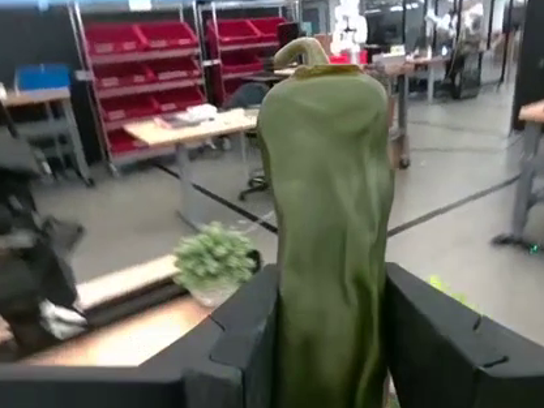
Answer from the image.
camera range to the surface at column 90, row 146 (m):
4.2
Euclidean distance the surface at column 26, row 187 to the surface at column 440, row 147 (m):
4.6
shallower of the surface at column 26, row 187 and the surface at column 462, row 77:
surface at column 26, row 187
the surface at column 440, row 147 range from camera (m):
4.5
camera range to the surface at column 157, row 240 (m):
3.0
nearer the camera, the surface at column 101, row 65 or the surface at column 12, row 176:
surface at column 12, row 176
